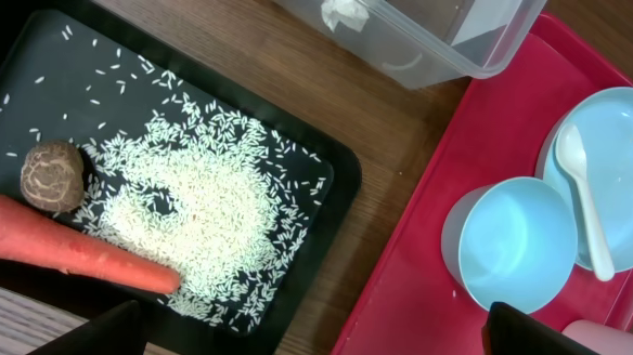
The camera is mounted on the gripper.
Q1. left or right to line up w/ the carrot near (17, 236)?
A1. left

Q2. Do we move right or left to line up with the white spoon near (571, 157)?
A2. right

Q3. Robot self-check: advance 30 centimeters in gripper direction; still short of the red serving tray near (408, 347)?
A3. no

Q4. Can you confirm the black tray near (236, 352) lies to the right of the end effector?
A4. no

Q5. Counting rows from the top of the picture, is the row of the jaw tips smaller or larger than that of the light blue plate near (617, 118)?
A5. larger

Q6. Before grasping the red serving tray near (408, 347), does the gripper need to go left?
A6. no

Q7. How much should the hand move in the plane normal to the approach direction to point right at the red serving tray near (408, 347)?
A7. right by 8.5 centimeters / down by 20.2 centimeters

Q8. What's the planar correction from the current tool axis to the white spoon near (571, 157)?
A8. right by 24.5 centimeters / down by 4.3 centimeters

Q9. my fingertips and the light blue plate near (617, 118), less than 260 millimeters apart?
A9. no

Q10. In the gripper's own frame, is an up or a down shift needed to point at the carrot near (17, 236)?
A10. down

